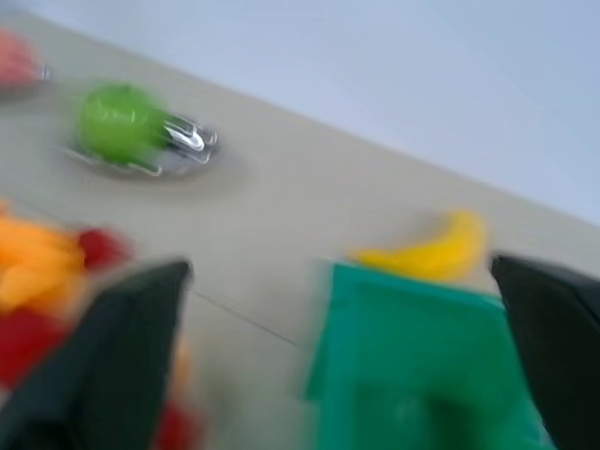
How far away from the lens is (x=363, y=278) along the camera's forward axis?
233mm

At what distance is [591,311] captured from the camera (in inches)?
2.63

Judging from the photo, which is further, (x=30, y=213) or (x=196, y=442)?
(x=30, y=213)

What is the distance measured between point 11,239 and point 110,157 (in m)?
0.16

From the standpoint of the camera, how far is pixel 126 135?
0.42 metres

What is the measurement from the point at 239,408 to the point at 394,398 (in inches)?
3.57

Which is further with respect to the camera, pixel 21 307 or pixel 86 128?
pixel 86 128

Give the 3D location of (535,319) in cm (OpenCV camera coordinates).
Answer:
(4.4, 1.8, 8.2)

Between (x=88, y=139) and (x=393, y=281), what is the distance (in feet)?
1.07

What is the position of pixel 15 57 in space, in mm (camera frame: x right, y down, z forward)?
(-315, -186, 506)

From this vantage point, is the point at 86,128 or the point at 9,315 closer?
the point at 9,315

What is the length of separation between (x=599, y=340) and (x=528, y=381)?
0.077 feet

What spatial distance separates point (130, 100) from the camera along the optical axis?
423 mm

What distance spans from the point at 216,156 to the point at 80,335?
44.4 centimetres

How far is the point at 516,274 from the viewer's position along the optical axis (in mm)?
90

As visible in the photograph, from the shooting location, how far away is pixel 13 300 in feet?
0.83

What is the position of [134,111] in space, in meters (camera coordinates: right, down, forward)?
(-0.153, -0.105, 0.423)

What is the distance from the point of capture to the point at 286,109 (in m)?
0.67

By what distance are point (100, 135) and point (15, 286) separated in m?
0.20

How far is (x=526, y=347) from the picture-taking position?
85 millimetres

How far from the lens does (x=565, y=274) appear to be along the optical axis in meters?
0.08
